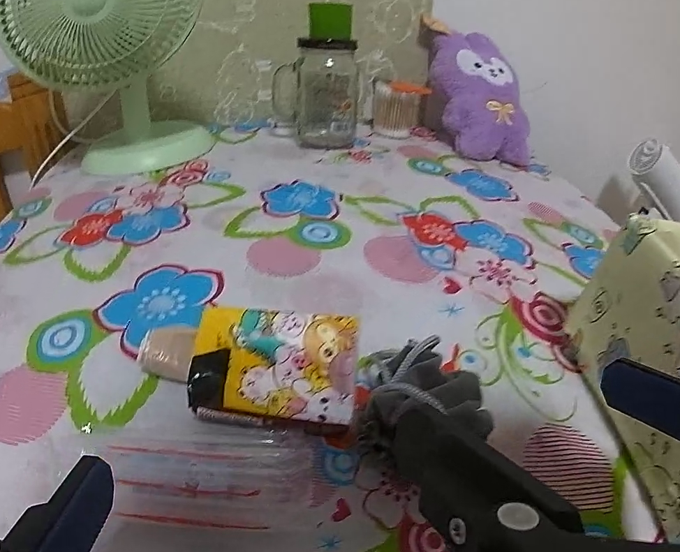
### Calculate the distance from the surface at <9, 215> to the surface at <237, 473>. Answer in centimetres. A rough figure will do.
40

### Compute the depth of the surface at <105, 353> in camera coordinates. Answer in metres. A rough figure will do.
0.22

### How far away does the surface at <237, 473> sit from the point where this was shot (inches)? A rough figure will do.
7

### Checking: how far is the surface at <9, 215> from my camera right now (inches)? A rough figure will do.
14

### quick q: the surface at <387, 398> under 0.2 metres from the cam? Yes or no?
yes

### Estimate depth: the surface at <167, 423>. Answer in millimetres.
183

